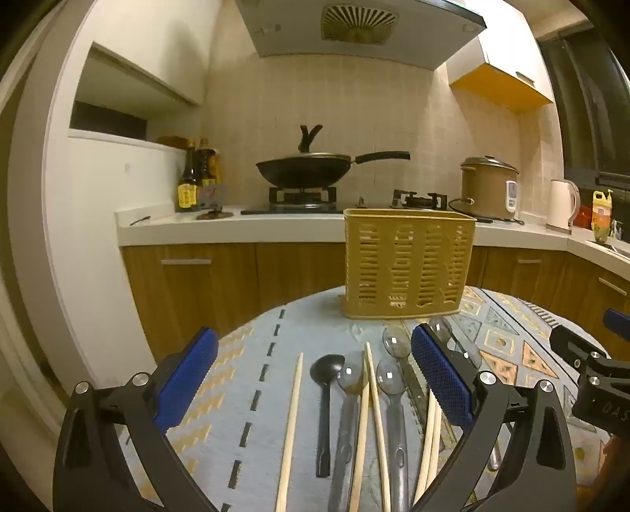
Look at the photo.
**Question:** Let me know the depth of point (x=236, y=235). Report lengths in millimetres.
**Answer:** 495 mm

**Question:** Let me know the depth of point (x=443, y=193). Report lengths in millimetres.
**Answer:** 1040 mm

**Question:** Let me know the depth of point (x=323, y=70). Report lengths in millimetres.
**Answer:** 872 mm

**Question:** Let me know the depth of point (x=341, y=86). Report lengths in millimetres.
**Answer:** 899 mm

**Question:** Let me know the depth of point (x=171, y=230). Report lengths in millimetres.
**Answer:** 488 mm

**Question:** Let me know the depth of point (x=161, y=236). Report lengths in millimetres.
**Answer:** 493 mm

